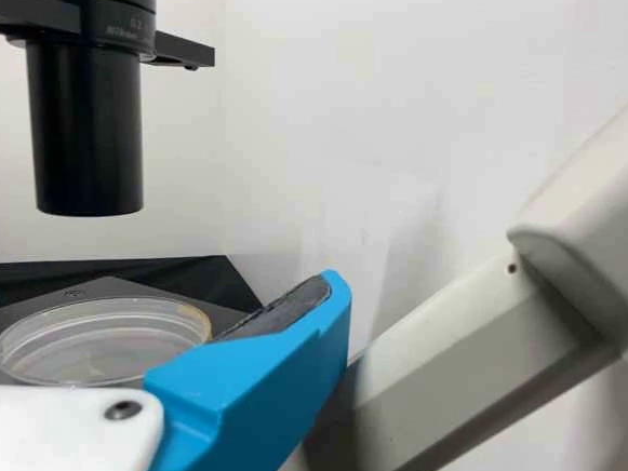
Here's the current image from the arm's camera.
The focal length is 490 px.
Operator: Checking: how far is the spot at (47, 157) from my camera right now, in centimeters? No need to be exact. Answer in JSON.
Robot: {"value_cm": 23}
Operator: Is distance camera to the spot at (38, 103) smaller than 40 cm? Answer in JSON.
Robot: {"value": true}
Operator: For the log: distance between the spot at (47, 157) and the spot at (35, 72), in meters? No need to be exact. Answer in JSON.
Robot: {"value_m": 0.04}
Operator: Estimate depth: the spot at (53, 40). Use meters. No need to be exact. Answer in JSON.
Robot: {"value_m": 0.22}
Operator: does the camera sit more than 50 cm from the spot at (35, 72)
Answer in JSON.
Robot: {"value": false}
